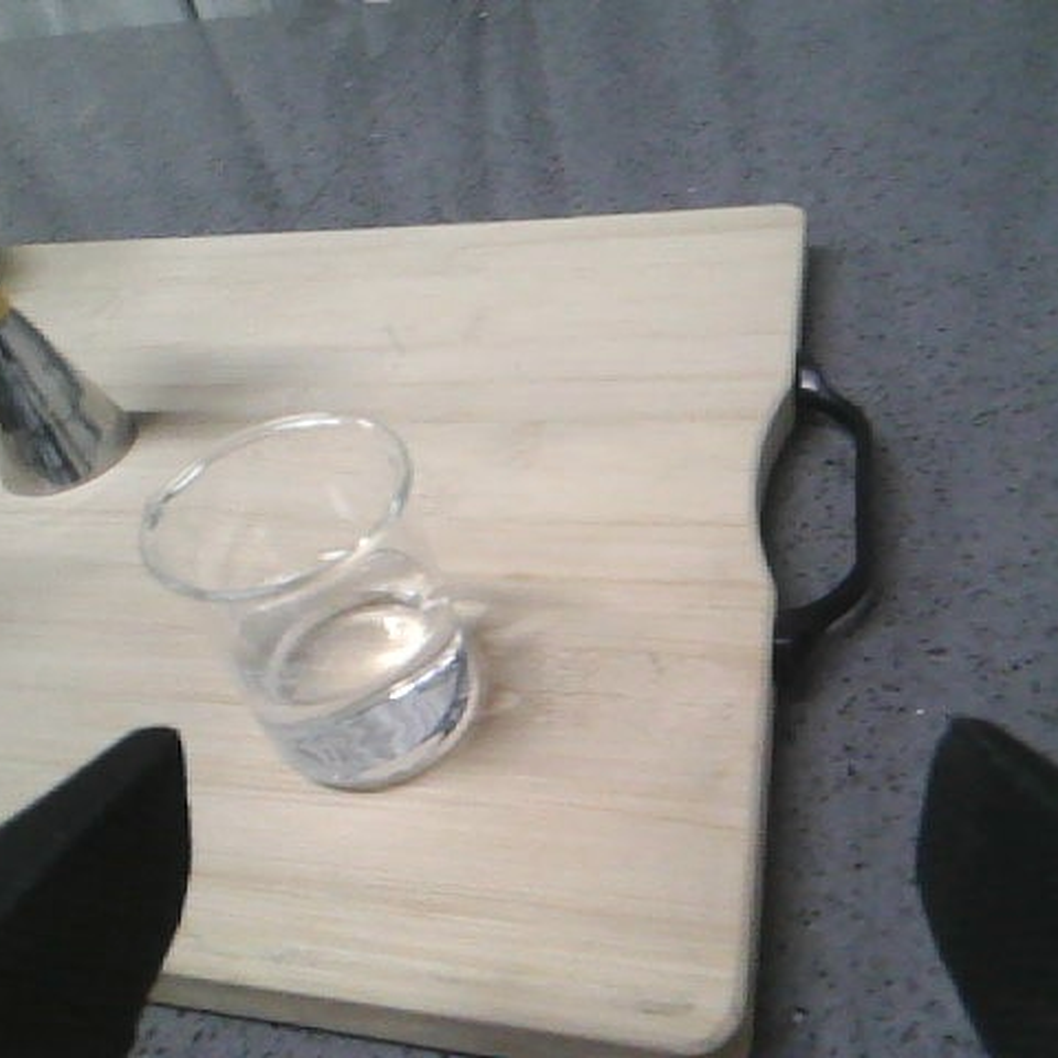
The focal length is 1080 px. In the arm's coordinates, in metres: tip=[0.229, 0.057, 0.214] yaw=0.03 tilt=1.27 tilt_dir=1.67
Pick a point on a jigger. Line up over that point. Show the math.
Jigger: at (58, 430)
Going straight down, the gripper lands: below the picture
Gap right in the picture ≈ -0.155 m
Gap up in the picture ≈ 0.184 m
Picture right, in the arm's axes = (cos(yaw), sin(yaw)) = (cos(0.03), sin(0.03)) = (1.000, 0.030)
Picture up, in the arm's axes = (-sin(yaw), cos(yaw)) = (-0.030, 1.000)
Move = gap right × picture right + gap up × picture up = -0.155 × (1.000, 0.030) + 0.184 × (-0.030, 1.000) = (-0.161, 0.179) m
Goal = tip + move = (0.229, 0.057) + (-0.161, 0.179) = (0.068, 0.236) m
Distance to move = √((-0.161)² + 0.179²) = 0.241 m
Lined up to begin with (within 0.02 m)? 0.241 ≥ 0.02, so no
